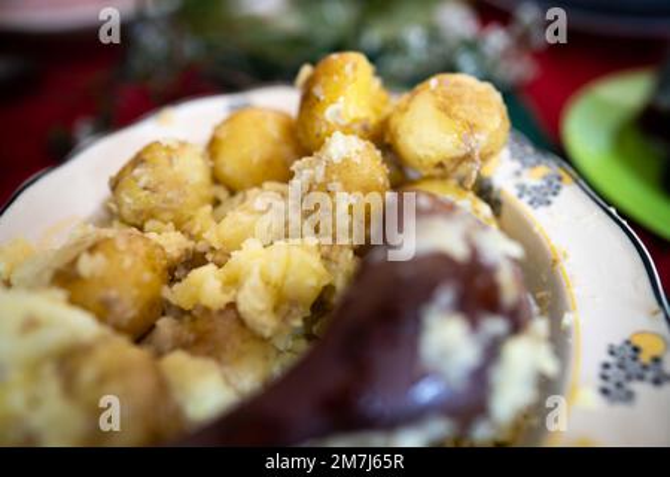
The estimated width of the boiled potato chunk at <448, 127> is 0.044m.
